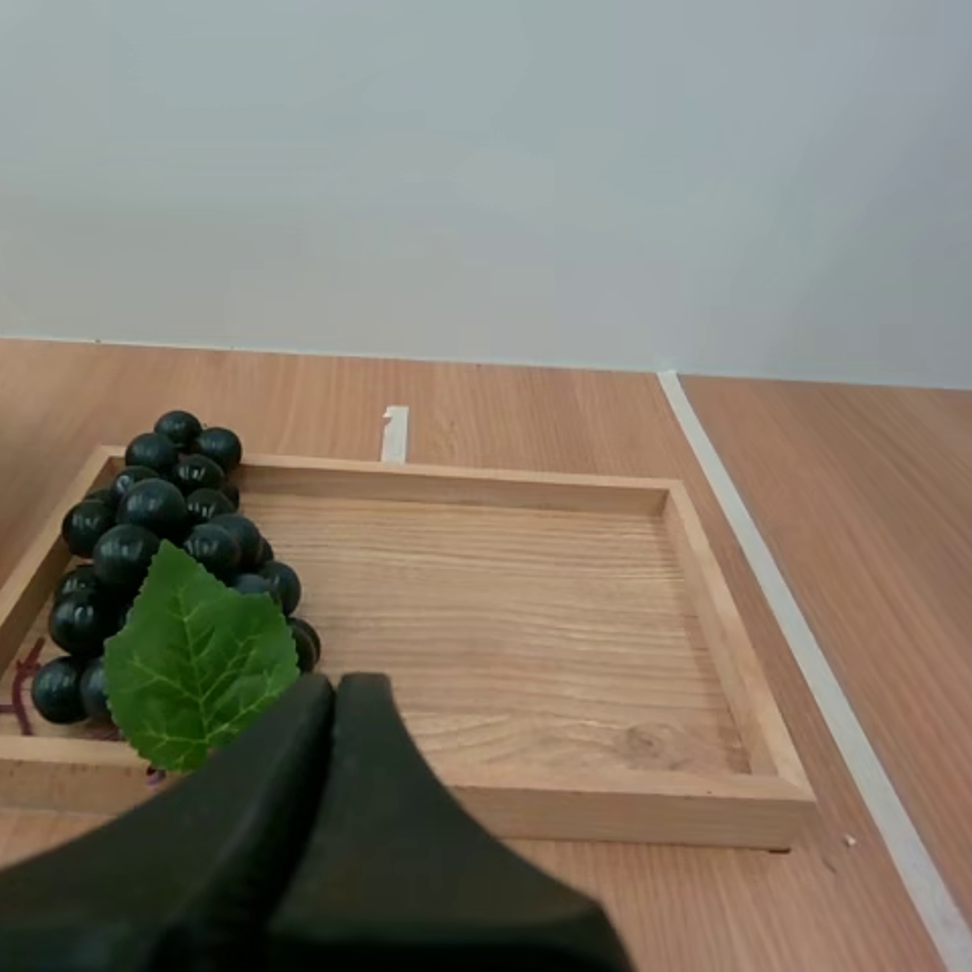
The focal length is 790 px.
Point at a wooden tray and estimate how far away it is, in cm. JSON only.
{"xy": [586, 608], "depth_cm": 30.4}
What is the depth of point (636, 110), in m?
0.404
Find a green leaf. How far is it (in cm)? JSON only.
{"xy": [199, 659], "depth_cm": 22.1}
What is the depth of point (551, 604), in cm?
30.5
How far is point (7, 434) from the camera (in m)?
0.396
